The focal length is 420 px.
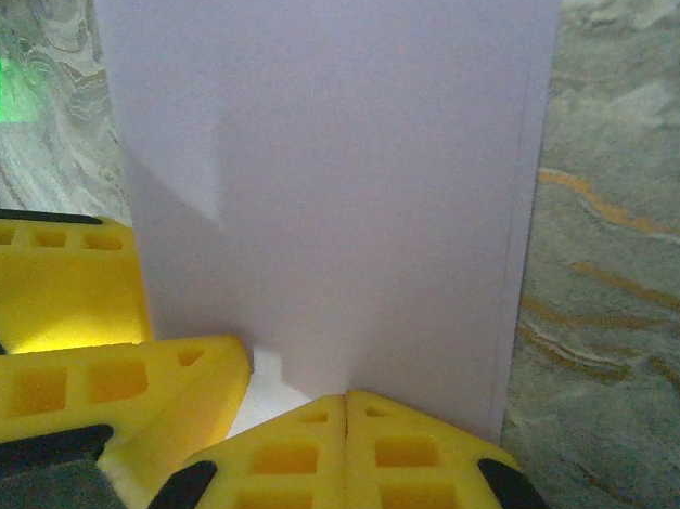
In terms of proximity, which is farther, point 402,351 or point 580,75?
point 402,351

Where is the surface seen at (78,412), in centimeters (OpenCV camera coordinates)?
(-4.3, 2.6, 6.9)

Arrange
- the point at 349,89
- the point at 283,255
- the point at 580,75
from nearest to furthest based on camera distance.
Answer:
the point at 580,75, the point at 349,89, the point at 283,255

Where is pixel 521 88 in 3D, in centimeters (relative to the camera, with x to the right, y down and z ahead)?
(2.4, -2.2, 5.5)

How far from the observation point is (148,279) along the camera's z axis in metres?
0.116

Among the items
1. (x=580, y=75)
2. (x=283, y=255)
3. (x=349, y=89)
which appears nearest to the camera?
(x=580, y=75)

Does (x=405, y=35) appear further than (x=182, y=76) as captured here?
No

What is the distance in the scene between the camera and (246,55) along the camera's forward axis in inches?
3.31

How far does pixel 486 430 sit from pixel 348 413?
0.081 ft

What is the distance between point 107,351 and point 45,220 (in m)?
0.061

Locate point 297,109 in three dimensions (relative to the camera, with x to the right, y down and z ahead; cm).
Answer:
(-0.8, -2.7, 8.0)

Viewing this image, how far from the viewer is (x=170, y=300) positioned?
0.114 meters

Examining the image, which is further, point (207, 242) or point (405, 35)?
point (207, 242)

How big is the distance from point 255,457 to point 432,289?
40 mm

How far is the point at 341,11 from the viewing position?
69 millimetres

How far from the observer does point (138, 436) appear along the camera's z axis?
6.9 cm

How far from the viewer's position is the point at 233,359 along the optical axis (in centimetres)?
9.6

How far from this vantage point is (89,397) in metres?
0.072

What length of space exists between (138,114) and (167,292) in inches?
1.81

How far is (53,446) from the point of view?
0.207 feet

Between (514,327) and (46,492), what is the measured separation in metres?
0.073

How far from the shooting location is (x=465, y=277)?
67mm
